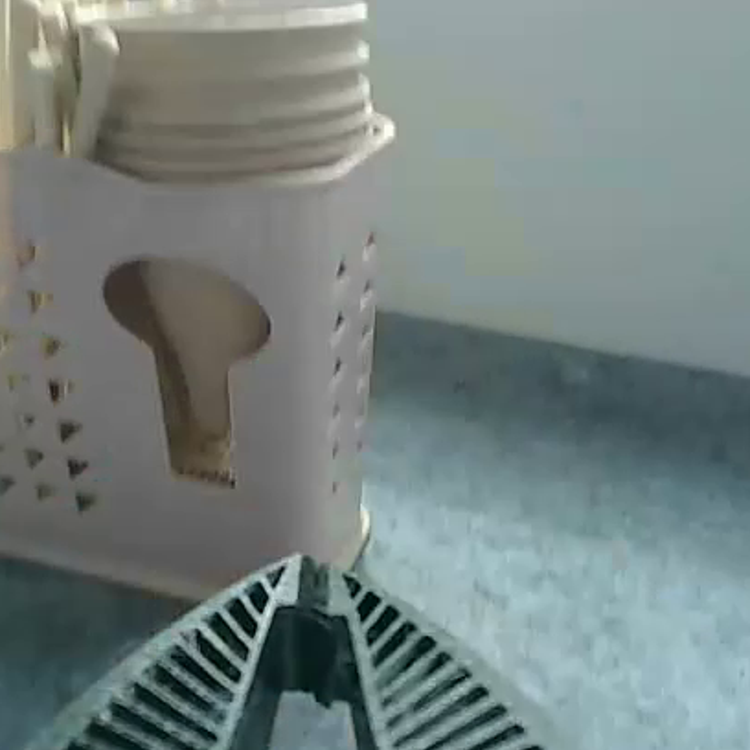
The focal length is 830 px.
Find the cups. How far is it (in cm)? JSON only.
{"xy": [234, 85], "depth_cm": 18.7}
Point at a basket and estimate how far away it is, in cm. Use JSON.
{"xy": [164, 350], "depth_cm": 23.6}
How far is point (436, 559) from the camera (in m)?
0.313
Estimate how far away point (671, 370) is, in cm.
45.6
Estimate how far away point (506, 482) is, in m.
0.359
